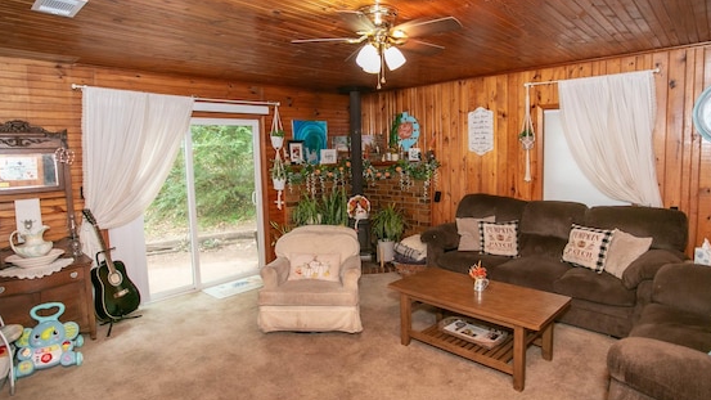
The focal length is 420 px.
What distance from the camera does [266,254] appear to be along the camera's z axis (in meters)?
5.33

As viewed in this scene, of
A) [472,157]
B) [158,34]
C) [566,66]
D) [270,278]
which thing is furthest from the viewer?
[472,157]

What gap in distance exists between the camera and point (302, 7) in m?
2.41

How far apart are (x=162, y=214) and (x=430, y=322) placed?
2.98 m

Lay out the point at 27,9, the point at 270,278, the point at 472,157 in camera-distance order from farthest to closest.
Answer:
1. the point at 472,157
2. the point at 270,278
3. the point at 27,9

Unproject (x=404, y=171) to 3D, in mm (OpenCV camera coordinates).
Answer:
(647, -374, 5555)

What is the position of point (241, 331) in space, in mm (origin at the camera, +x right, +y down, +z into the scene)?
(-980, 1126, 3686)

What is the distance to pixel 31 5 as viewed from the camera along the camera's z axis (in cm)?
236

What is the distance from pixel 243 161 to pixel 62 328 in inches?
98.0

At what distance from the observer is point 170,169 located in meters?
4.39

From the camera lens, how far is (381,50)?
103 inches

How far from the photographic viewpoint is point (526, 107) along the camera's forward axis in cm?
452

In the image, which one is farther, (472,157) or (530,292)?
(472,157)

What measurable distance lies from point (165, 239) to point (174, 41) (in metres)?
2.32

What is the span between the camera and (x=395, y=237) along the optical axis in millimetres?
5381

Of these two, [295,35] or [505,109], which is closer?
[295,35]

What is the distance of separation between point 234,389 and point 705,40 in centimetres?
447

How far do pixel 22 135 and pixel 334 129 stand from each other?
11.5ft

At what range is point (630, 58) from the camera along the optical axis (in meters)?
3.82

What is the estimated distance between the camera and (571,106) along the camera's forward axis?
4.18m

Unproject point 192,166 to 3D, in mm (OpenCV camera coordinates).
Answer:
(-1777, -366, 4680)

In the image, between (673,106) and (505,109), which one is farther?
(505,109)

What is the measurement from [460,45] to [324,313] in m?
2.42
